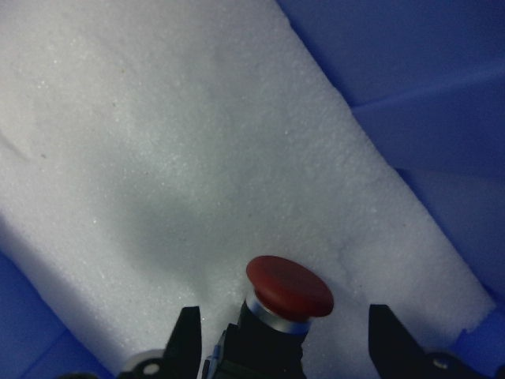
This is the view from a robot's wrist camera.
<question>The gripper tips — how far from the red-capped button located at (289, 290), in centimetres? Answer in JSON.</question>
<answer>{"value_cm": 2.6}</answer>
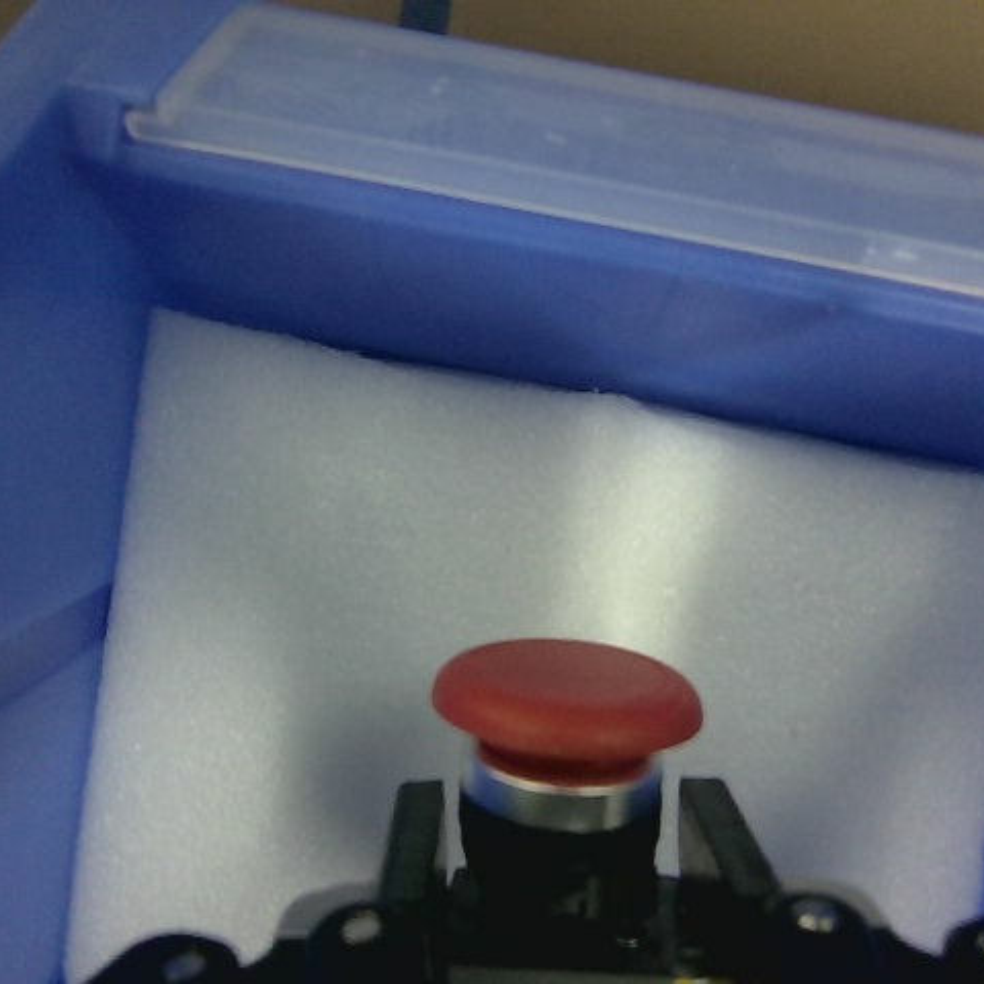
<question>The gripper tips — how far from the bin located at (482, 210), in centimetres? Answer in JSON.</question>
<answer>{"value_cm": 10.2}</answer>
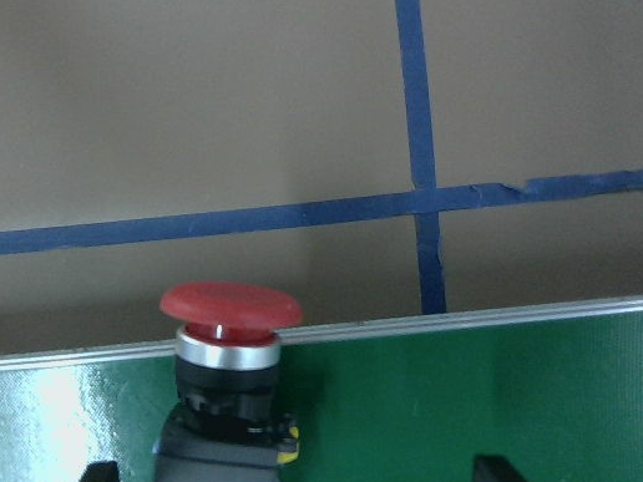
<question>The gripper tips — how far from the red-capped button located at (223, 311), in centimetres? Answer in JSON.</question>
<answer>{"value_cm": 4.8}</answer>
